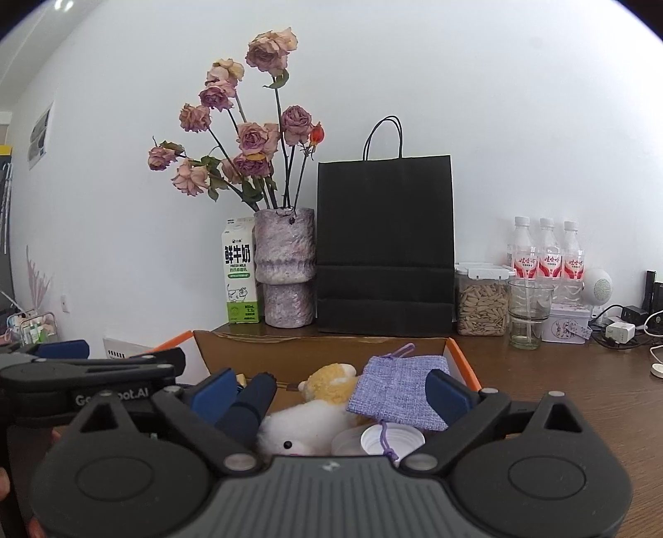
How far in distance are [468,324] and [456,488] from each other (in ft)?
1.735

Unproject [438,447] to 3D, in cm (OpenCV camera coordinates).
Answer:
(2.4, 3.3, 6.0)

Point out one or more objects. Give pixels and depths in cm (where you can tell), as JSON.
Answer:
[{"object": "dark blue cylinder", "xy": [249, 406], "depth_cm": 22.1}, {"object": "wooden table", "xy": [580, 397], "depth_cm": 27.3}, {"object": "white capped lid", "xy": [402, 438], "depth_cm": 17.7}, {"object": "glass", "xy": [529, 315]}, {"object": "purple pouch", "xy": [398, 389], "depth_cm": 22.1}, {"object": "seed jar", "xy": [483, 304], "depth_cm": 50.7}]

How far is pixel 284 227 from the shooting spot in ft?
1.877

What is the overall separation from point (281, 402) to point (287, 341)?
7.3 centimetres

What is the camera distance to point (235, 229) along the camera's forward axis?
638 millimetres

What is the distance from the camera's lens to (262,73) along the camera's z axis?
2.043 feet

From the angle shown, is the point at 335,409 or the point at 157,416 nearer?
the point at 157,416

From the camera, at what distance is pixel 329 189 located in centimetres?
55.2

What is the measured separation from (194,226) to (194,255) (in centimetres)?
7.9

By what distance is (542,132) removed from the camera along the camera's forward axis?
0.484 m

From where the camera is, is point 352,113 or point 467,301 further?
point 352,113

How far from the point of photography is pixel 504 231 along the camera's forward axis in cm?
56.2

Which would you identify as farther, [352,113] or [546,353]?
[352,113]

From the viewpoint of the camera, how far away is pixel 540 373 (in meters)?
0.353

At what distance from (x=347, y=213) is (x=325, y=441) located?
426 millimetres

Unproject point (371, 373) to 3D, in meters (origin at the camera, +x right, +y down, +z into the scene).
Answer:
(0.032, 0.060, 0.241)

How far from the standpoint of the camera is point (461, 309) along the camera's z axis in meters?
0.522
